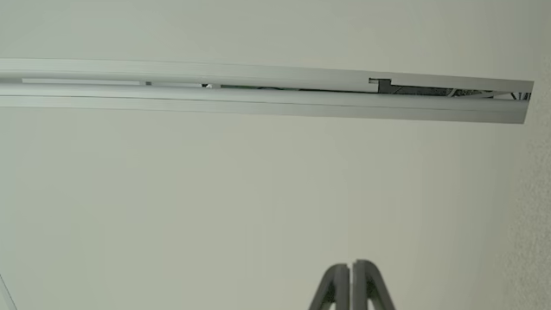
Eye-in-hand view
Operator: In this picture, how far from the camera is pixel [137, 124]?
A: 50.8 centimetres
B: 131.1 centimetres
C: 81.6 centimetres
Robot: C
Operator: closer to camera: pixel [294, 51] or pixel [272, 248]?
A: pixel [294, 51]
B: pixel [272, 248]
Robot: A
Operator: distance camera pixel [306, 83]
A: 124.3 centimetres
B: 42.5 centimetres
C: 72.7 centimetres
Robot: C
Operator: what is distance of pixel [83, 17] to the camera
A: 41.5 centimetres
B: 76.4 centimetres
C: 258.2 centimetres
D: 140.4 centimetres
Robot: B
